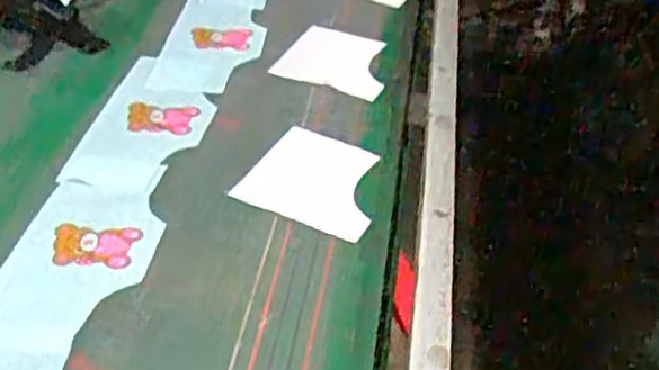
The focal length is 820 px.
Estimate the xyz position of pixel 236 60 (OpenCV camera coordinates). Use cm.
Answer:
(-12.7, -16.9, 111.1)

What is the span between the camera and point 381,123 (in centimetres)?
99.5

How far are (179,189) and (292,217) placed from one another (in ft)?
0.421

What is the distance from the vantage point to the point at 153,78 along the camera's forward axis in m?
1.017

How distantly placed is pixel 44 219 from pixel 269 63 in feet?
1.355

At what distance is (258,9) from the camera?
121.3 cm

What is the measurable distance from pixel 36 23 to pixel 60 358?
0.549m

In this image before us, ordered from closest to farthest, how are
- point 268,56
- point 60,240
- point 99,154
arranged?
point 60,240
point 99,154
point 268,56

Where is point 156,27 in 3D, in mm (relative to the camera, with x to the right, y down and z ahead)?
(-247, -224, 1165)

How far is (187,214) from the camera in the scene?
85.6 centimetres

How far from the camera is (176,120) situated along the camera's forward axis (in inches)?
38.55

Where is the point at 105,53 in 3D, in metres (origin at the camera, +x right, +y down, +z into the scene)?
(-0.304, -0.178, 1.109)

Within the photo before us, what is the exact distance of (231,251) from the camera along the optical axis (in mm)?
827

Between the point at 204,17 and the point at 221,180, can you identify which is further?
the point at 204,17

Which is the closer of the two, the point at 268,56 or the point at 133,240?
the point at 133,240

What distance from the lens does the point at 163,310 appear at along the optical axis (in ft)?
2.497

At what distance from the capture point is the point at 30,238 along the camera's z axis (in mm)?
815

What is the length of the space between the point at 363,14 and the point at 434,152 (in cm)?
43.7

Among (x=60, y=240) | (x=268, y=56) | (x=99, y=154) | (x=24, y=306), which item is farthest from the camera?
(x=268, y=56)

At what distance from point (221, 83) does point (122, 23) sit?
205 mm

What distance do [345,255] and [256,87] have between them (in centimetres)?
32.9

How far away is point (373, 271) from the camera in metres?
0.820
